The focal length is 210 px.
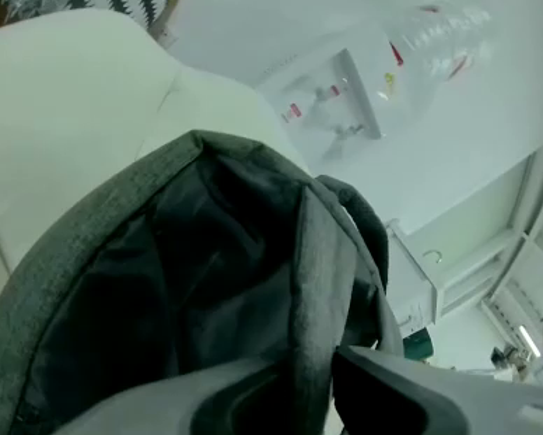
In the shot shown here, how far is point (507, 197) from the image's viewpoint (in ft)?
4.660

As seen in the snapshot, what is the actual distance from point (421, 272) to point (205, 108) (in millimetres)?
1106

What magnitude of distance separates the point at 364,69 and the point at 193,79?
0.351 meters

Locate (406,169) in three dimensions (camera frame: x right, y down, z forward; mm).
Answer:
(670, -265, 931)

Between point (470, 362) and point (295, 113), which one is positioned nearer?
point (295, 113)

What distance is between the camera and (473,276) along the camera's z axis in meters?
2.392

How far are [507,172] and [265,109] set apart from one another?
7.541 ft

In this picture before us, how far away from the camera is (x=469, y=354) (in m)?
2.415

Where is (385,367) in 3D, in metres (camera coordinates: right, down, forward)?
(0.044, 0.061, 0.064)

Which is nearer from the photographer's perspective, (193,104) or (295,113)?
(193,104)

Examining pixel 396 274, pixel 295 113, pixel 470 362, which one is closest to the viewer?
pixel 295 113

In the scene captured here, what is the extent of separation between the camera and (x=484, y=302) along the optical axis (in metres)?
2.745

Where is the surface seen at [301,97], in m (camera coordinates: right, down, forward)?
(0.058, -0.276, 0.457)

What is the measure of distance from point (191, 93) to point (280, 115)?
241 mm

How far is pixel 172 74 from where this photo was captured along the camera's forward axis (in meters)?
0.269

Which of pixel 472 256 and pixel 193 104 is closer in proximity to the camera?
pixel 193 104

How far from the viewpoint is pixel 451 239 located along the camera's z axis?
1680mm

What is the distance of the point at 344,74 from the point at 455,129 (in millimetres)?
872

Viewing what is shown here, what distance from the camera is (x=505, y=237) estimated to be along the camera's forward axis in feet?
5.742

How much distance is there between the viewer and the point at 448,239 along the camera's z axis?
65.68 inches

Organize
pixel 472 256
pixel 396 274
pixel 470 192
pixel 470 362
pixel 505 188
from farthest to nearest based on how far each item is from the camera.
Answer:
1. pixel 470 362
2. pixel 472 256
3. pixel 505 188
4. pixel 470 192
5. pixel 396 274

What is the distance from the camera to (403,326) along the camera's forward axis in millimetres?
1091

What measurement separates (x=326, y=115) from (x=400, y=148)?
1.973 ft
